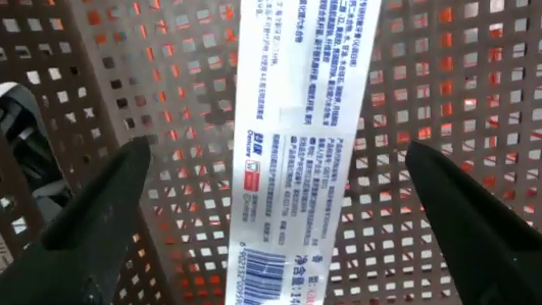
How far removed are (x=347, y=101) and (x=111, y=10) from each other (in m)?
0.131

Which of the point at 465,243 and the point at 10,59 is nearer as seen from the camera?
the point at 465,243

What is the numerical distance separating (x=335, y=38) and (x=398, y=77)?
0.260 ft

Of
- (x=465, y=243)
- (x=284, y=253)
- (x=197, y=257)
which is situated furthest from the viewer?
(x=197, y=257)

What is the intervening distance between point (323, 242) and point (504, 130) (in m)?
0.122

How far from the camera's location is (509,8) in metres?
0.161

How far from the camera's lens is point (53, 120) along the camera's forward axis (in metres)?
0.153

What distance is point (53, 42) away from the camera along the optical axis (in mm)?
156

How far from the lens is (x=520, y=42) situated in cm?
16.5

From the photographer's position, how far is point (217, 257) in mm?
212

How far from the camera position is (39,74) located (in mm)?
148

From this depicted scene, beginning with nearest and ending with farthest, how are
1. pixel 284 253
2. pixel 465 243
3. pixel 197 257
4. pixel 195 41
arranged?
pixel 465 243
pixel 284 253
pixel 195 41
pixel 197 257

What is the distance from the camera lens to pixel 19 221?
0.131m

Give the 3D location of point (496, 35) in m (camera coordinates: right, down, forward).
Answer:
(0.108, -0.056, 0.164)

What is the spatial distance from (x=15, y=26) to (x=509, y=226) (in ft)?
0.630

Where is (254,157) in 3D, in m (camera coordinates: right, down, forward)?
(-0.006, 0.002, 0.120)

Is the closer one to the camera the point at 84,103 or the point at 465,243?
the point at 465,243

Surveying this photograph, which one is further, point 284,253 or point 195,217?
point 195,217

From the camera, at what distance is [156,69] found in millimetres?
175

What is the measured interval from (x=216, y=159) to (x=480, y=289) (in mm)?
139

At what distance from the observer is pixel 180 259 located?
0.214 metres

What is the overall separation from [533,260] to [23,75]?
0.186 metres

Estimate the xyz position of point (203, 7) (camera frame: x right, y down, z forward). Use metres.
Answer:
(-0.033, -0.072, 0.165)
